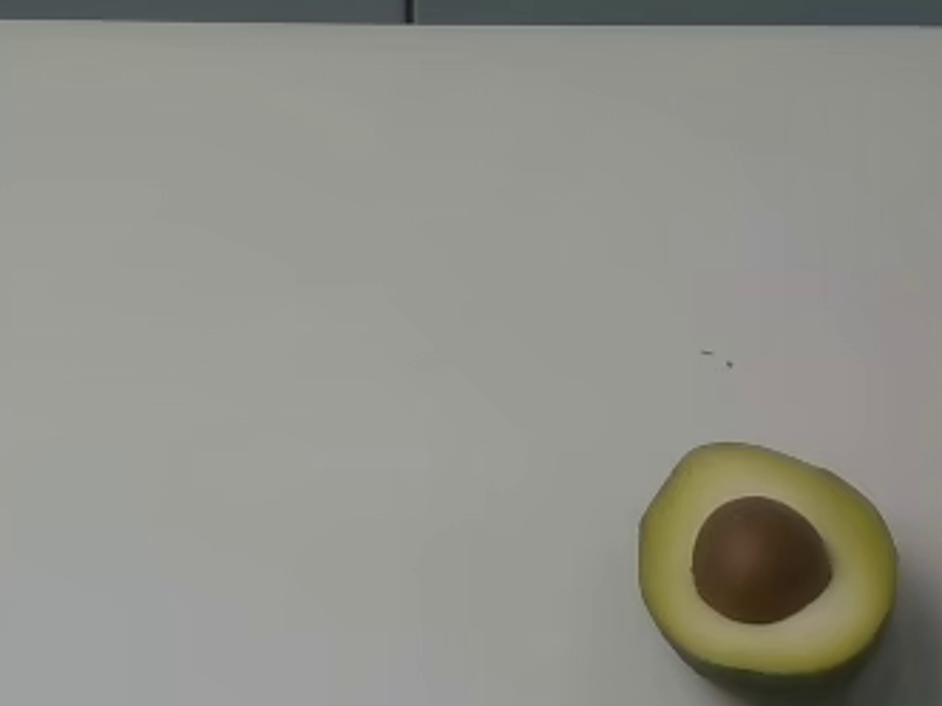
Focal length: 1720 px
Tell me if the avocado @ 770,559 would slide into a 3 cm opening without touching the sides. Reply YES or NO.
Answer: NO
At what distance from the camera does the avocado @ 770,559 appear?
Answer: 41.0 cm
